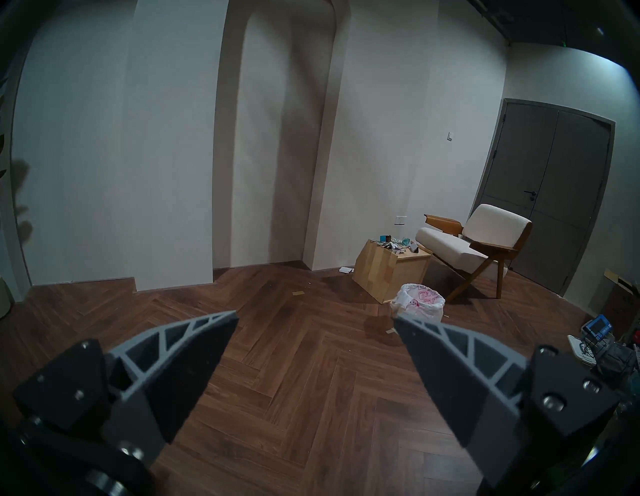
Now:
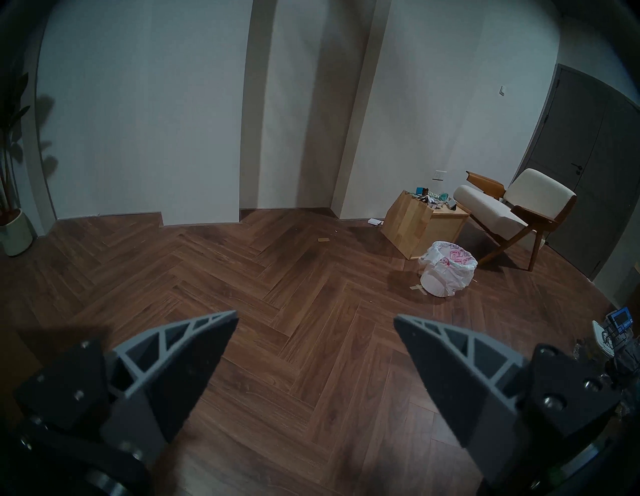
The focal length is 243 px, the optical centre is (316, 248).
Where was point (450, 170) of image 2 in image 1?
[410, 214]
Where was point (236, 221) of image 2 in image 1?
[210, 282]
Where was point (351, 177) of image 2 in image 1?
[319, 231]
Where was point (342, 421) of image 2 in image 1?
[334, 475]
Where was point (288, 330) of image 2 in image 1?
[271, 391]
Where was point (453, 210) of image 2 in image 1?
[416, 253]
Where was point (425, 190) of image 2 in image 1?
[388, 237]
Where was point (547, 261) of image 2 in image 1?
[514, 286]
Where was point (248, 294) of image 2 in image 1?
[226, 358]
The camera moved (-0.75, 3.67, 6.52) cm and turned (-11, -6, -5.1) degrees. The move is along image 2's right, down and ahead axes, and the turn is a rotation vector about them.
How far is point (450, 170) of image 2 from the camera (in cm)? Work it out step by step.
Match in image 1: (410, 214)
Lens distortion: too large to triangulate
Depth ≈ 242.9 cm
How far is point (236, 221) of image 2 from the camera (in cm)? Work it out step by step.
Match in image 1: (210, 282)
Lens distortion: small
Corrected for the turn = (210, 282) rotated by (11, 6, 5.1) degrees = (239, 227)
Disparity in y = 227 − 221 = 6 px, too small to triangulate
Depth ≈ 166.9 cm
